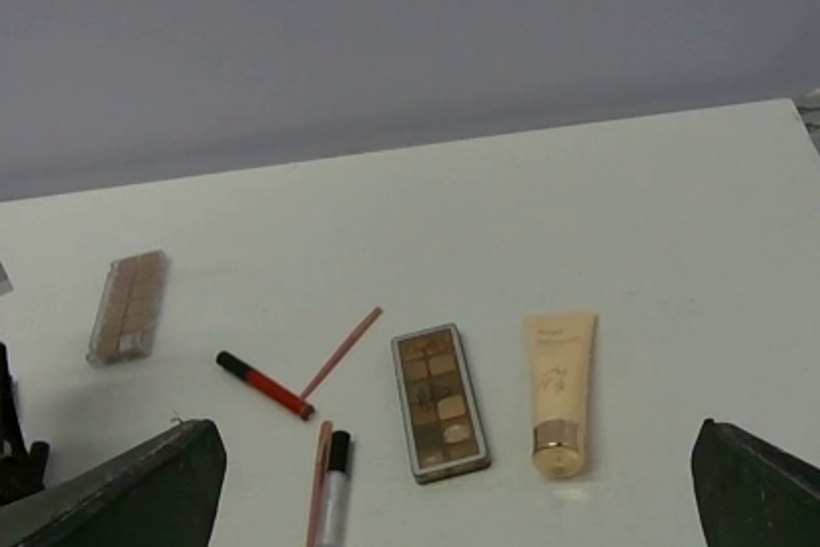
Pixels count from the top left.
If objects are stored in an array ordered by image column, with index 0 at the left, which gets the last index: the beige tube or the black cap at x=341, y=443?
the beige tube
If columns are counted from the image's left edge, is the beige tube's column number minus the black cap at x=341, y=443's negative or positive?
positive
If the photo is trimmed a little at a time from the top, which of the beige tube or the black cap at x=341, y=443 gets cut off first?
the beige tube
